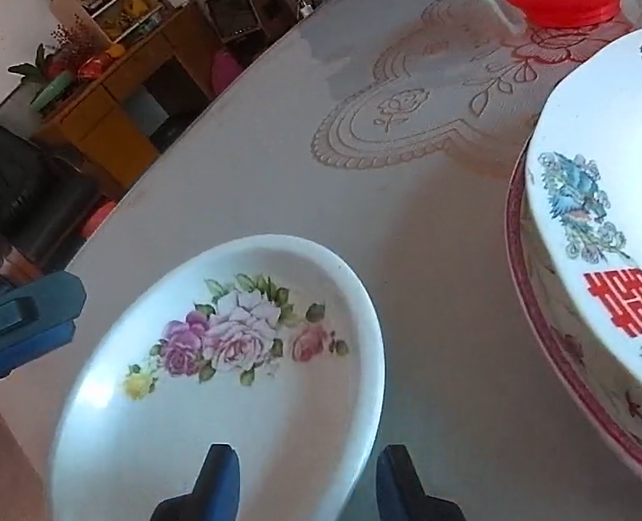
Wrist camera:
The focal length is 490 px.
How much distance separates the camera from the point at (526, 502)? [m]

About 0.108m

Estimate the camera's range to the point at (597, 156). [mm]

About 131mm

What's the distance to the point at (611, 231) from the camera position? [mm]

About 111mm

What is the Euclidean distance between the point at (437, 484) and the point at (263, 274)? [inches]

About 4.2in

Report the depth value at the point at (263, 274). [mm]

About 194mm

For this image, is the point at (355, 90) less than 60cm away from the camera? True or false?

True

